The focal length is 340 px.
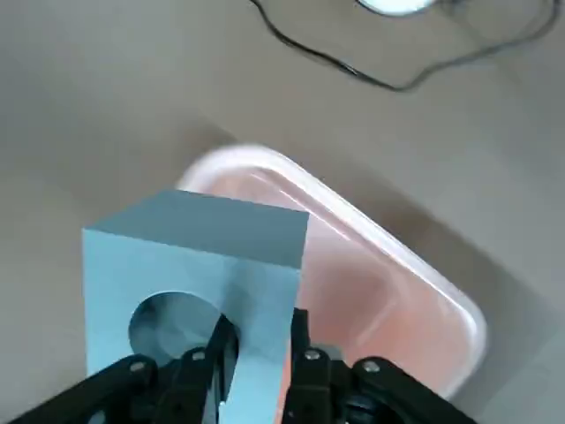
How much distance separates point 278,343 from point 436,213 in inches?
14.10

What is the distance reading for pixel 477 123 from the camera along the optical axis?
16.37 inches

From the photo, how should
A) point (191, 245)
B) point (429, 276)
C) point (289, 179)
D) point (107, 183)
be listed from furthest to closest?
point (107, 183)
point (429, 276)
point (289, 179)
point (191, 245)

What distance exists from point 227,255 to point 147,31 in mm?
340

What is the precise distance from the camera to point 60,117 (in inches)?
14.90

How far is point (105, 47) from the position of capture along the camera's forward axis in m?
0.367

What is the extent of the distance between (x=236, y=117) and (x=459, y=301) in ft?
1.012

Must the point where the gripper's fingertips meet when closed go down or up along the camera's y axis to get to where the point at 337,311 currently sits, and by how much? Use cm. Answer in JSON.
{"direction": "down", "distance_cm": 7.3}

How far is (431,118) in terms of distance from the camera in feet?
1.351

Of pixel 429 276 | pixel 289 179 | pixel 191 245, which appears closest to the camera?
pixel 191 245

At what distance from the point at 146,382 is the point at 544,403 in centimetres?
64.7

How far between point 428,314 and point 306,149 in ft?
0.857

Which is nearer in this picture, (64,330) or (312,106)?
(312,106)

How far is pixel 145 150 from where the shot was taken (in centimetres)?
39.4

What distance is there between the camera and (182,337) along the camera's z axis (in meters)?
0.164

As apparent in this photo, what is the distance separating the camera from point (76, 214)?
0.402m

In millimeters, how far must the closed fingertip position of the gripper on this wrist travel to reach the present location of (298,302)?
294

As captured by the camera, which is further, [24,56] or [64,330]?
[64,330]

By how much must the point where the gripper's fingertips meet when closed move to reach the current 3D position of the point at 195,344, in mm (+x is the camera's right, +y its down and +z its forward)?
(-34, 11, 7)

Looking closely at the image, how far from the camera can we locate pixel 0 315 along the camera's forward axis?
0.421 metres

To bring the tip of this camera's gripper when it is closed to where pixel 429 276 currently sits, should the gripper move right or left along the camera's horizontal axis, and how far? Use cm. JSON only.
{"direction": "right", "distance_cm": 14.9}

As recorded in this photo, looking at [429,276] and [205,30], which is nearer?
[429,276]

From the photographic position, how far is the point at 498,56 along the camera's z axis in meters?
0.400

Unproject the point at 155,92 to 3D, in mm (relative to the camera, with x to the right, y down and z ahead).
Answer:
(-144, -140, 381)

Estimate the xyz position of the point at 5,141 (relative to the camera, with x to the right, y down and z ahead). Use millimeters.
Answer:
(-311, -84, 379)

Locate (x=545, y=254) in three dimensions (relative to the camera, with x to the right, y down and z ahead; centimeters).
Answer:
(35.2, 5.1, 45.8)

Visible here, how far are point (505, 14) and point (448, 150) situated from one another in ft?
0.529
